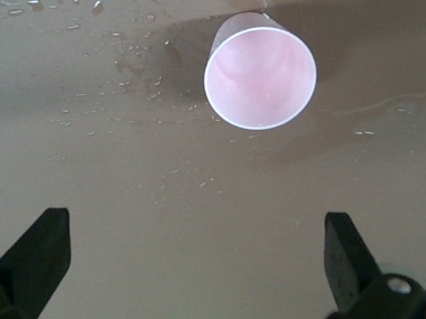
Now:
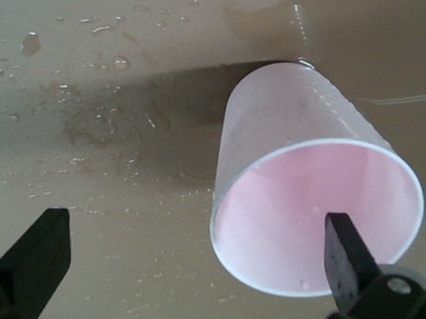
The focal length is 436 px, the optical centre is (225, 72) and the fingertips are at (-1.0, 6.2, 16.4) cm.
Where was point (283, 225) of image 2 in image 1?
[249, 103]
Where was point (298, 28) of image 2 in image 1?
out of view
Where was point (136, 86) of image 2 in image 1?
[159, 32]
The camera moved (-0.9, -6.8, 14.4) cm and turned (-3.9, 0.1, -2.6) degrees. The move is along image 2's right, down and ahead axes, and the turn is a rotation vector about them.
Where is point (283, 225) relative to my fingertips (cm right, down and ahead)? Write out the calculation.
Same point in image 1: (249, 103)
Lens distortion: small
With the camera's turn undone = (249, 103) rotated by (3.9, -0.1, 2.6) degrees = (247, 74)
Parallax in y = 74 - 225 = -151 px
Pixels from centre = 74 - 72 = 2 px
Depth = (focal length · move down - pixels from centre · move ahead) / parallax = (436 · (-6.8) - 2 · 14.4) / (-151) = (-2964.8 - 28.8) / (-151) = -2993.6 / (-151) = 19.8 cm
Right of the camera = (x - centre x) · depth / focal length = (283 - 225) · 19.8 / 436 = 2.6 cm
Down from the camera = (y - centre y) · depth / focal length = (225 - 72) · 19.8 / 436 = 6.9 cm
From the fingertips = (right, down, depth) - fingertips = (2.6, 6.9, 19.8) - (-1.0, 6.2, 16.4) = (3.6, 0.7, 3.4) cm
Is that point where the fingertips would close? no
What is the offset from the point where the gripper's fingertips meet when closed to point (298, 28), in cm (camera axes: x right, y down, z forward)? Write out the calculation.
Same point in image 1: out of view, so can't triangulate
Depth ≈ 21.1 cm
Right of the camera = (x - centre x) · depth / focal length = (298 - 225) · 21.1 / 436 = 3.5 cm
Down from the camera = (y - centre y) · depth / focal length = (28 - 72) · 21.1 / 436 = -2.1 cm
From the fingertips = (right, down, depth) - fingertips = (3.5, -2.1, 21.1) - (-1.0, 6.2, 16.4) = (4.5, -8.3, 4.7) cm
Is that point where the fingertips would close? no
